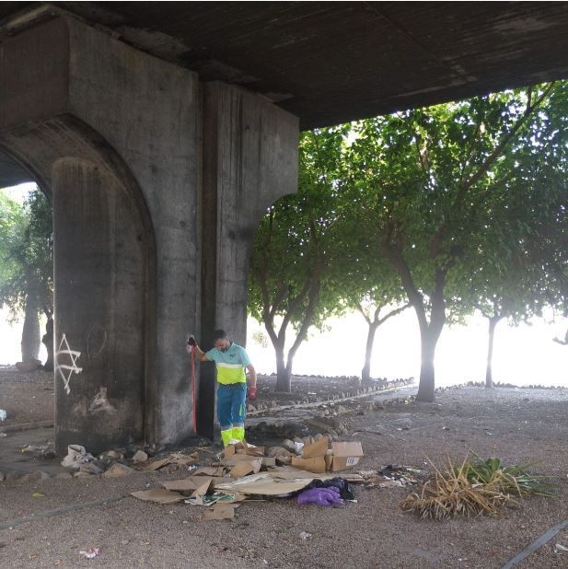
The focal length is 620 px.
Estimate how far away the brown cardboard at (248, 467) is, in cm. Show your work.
Endpoints: (230, 471), (261, 464)
Actual size ≈ 38.3 cm
Size in pixels = √((261 - 230)² + (471 - 464)²) = 32 px
Depth = focal length · actual size / size in pixels = 620 · 38.3 / 32 = 742.1 cm
